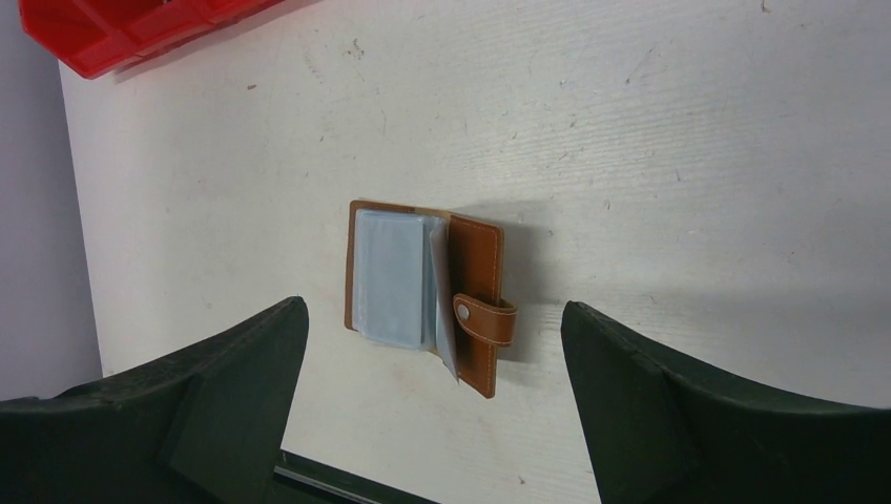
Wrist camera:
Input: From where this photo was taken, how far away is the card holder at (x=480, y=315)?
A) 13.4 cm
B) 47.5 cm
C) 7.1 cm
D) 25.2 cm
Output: D
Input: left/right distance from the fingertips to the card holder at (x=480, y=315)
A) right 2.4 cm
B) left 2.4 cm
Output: A
